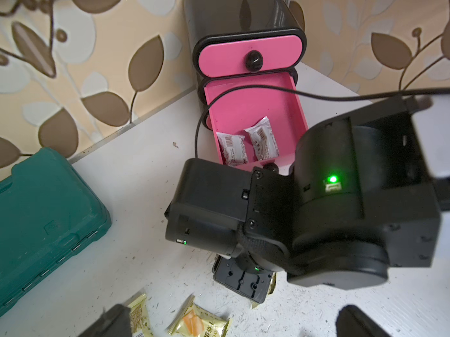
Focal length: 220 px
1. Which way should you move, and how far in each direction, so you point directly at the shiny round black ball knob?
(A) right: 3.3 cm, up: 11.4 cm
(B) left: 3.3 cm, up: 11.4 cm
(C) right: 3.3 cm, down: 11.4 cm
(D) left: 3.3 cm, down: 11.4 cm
A
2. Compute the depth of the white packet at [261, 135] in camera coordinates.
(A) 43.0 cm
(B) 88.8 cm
A
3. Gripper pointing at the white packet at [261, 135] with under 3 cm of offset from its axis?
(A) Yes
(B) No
B
